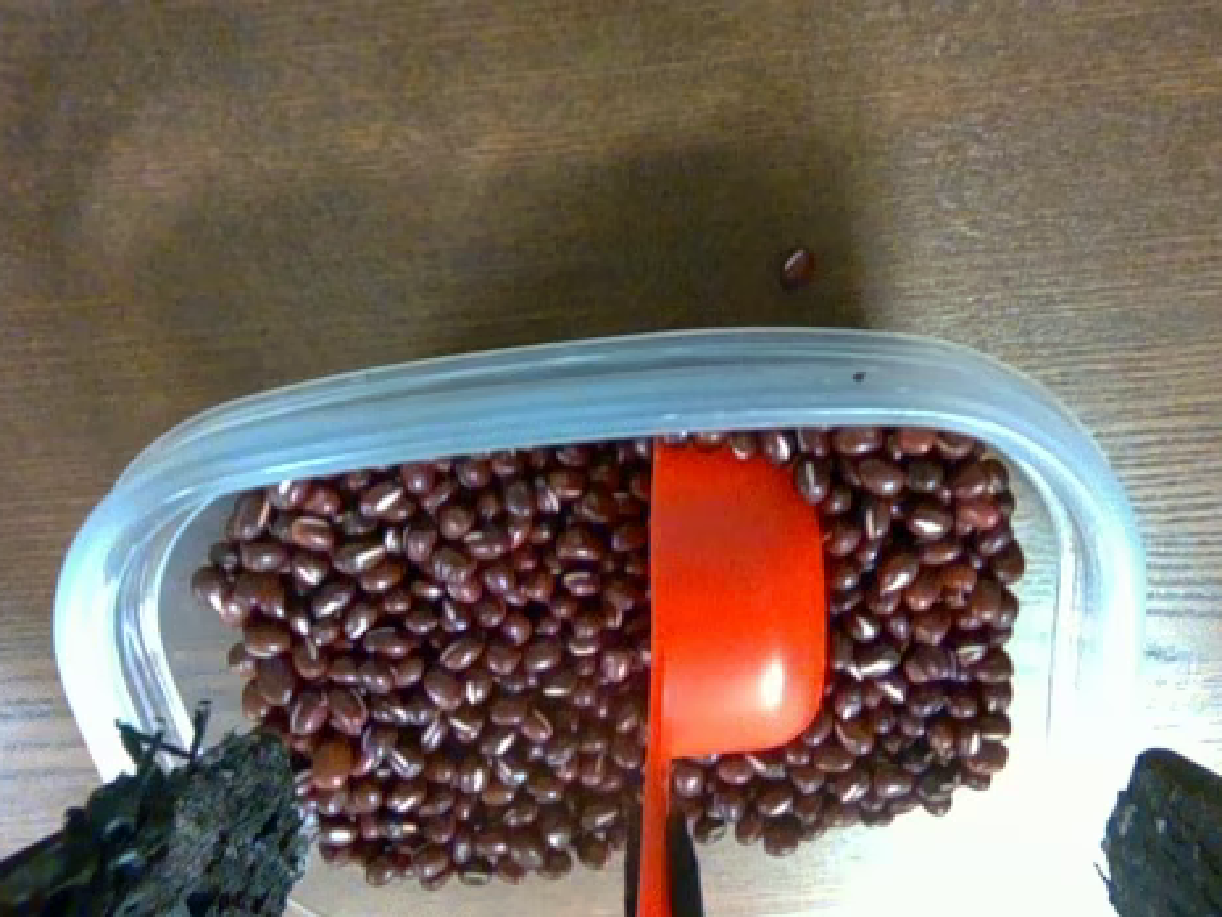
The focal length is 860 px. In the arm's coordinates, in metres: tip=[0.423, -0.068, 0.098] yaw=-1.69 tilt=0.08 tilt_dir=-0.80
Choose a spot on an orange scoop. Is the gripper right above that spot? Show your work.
Orange scoop: at (733, 525)
Where the gripper would land: (703, 597)
Offset right in the picture ≈ 0.005 m
Offset up in the picture ≈ 0.009 m
Picture right, in the arm's axes = (cos(yaw), sin(yaw)) = (cos(-1.69), sin(-1.69)) = (-0.119, -0.993)
Picture up, in the arm's axes = (-sin(yaw), cos(yaw)) = (0.993, -0.119)
Move = offset right × picture right + offset up × picture up = 0.005 × (-0.119, -0.993) + 0.009 × (0.993, -0.119) = (0.008, -0.006) m
New position = tip + move = (0.423, -0.068) + (0.008, -0.006) = (0.431, -0.074) m
Distance to move = √(0.008² + (-0.006)²) = 0.010 m
Lined up (within 0.02 m)? 0.010 < 0.02, so yes
